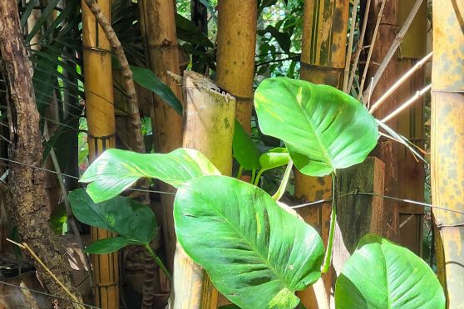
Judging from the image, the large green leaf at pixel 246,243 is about 26 cm long.
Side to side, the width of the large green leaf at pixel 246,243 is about 17 cm.
